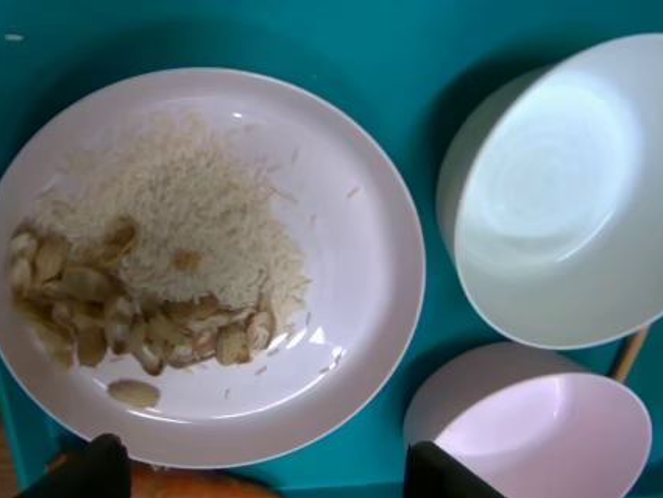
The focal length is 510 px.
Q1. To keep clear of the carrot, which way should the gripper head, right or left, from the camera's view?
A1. Right

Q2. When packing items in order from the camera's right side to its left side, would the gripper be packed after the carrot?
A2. No

